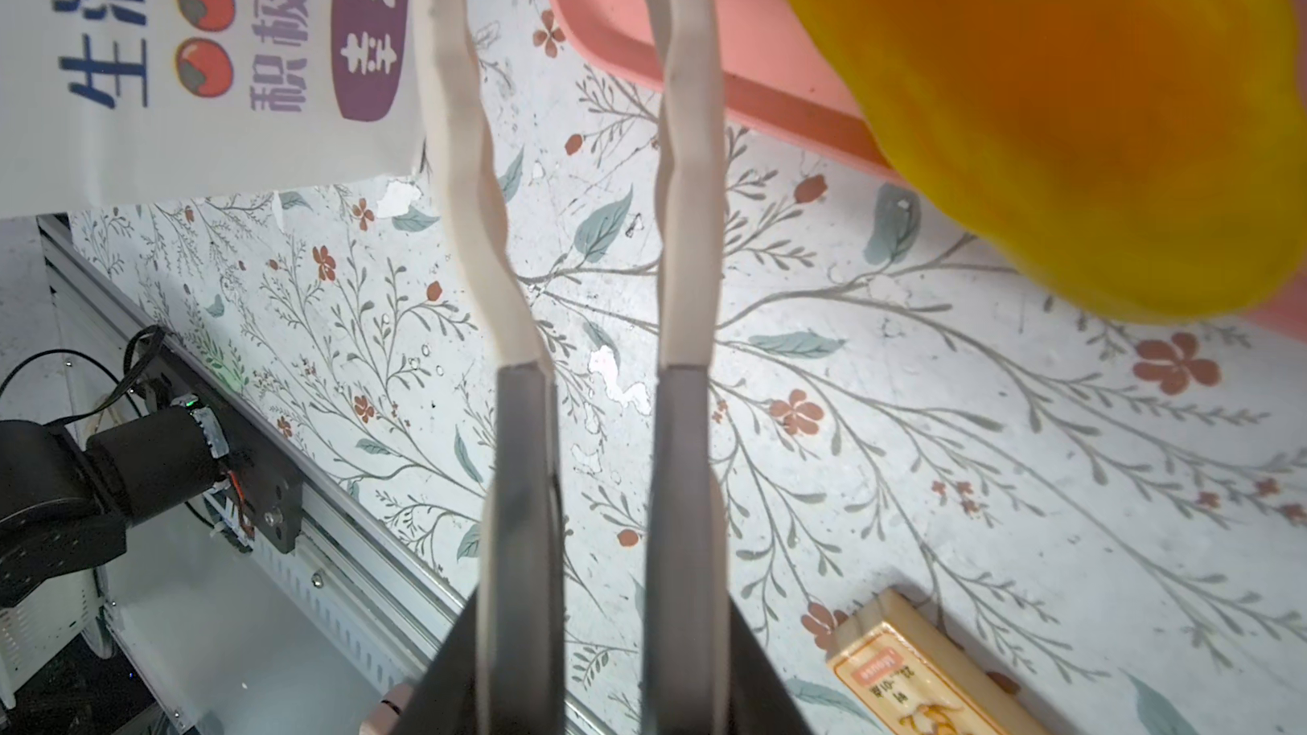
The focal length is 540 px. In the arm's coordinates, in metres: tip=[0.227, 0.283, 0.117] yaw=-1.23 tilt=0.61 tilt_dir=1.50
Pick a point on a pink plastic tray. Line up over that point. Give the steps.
Pink plastic tray: at (787, 70)
Where the gripper would land: (761, 391)
Offset right in the image ≈ 0.002 m
Offset up in the image ≈ 0.093 m
Image right, in the arm's axes = (cos(yaw), sin(yaw)) = (cos(-1.23), sin(-1.23)) = (0.334, -0.942)
Image up, in the arm's axes = (-sin(yaw), cos(yaw)) = (0.942, 0.334)
Move = offset right × image right + offset up × image up = 0.002 × (0.334, -0.942) + 0.093 × (0.942, 0.334) = (0.088, 0.029) m
Target = tip + move = (0.227, 0.283) + (0.088, 0.029) = (0.315, 0.312) m
Length of the move = √(0.088² + 0.029²) = 0.093 m
Lined up before the move (within 0.02 m)? 0.093 ≥ 0.02, so no
